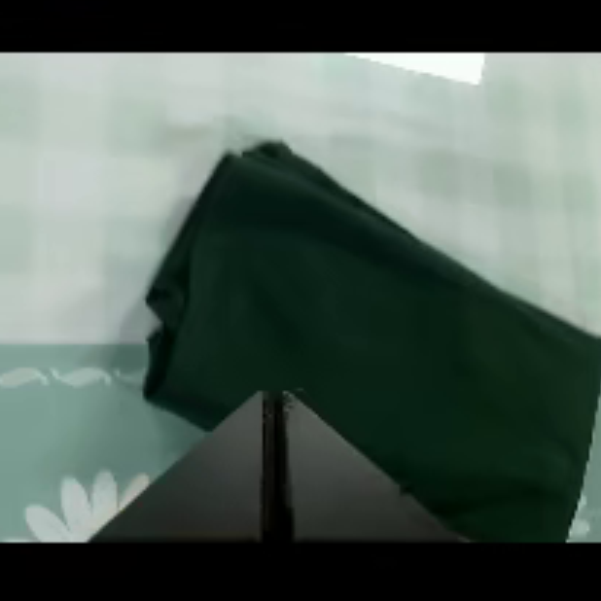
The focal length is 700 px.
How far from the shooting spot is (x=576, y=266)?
0.585 metres

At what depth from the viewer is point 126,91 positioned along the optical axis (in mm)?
423

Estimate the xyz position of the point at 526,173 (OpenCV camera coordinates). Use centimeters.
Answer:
(18.4, -10.4, 57.7)

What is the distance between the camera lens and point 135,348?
397mm

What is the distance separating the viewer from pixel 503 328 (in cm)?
52.1

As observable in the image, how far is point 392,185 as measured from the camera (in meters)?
0.510

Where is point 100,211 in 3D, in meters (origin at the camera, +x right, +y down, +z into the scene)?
(-0.115, -0.051, 0.403)

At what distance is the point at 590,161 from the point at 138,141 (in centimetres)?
40.2

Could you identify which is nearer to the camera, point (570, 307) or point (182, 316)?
point (182, 316)

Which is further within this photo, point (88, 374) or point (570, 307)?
point (570, 307)

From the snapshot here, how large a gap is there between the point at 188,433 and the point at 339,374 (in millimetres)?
106

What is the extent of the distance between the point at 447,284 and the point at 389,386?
0.090m

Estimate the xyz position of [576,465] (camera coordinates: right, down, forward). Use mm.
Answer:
(208, 125, 533)

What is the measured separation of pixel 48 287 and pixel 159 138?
0.116 metres

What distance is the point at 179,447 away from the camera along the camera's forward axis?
0.397 m

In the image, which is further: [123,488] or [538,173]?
[538,173]

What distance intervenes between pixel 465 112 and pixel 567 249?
14.2cm

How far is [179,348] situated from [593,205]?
0.398 meters

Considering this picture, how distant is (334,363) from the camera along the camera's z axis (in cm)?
45.0

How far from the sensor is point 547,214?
22.82 inches

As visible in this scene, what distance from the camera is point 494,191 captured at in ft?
1.826
